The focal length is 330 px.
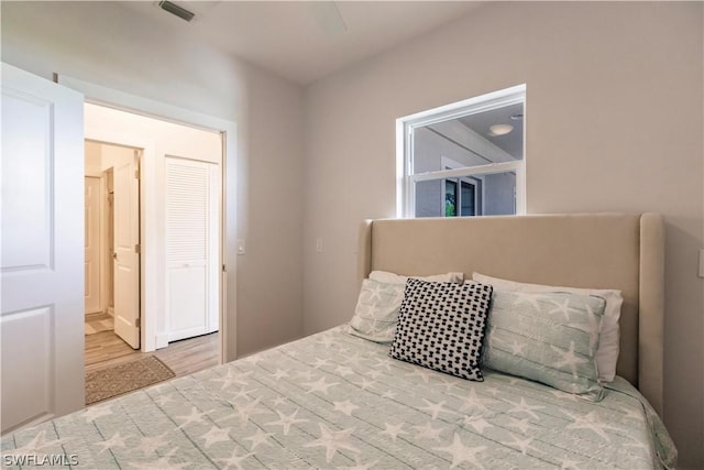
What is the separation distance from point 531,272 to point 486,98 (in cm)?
115

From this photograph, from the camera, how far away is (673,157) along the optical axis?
5.00ft

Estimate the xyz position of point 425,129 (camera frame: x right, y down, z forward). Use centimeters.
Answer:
(57, -82, 253)

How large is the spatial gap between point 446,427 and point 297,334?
234 cm

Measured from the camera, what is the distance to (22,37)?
1751 millimetres

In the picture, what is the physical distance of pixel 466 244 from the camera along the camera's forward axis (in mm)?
2023

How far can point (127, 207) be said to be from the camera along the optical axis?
3.53 m

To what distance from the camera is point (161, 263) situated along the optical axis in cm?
343

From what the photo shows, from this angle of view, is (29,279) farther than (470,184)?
No

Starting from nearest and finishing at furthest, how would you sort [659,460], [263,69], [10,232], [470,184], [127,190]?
1. [659,460]
2. [10,232]
3. [470,184]
4. [263,69]
5. [127,190]

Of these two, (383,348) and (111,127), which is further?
(111,127)

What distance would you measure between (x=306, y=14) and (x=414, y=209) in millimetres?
1550

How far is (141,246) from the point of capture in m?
3.32

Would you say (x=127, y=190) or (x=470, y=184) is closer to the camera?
(x=470, y=184)

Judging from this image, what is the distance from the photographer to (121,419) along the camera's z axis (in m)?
1.09

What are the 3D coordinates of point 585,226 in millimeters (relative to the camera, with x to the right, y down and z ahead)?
(1168, -44, 1631)

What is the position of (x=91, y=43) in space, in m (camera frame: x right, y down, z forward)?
(-1.58, -1.17, 1.99)

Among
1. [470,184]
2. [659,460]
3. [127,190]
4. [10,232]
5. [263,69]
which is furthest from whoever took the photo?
[127,190]

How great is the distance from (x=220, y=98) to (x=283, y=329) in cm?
209

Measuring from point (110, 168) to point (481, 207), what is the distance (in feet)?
14.3

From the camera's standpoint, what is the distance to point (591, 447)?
0.97 meters

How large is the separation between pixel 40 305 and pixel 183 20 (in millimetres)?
1973

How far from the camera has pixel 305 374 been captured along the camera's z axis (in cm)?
147
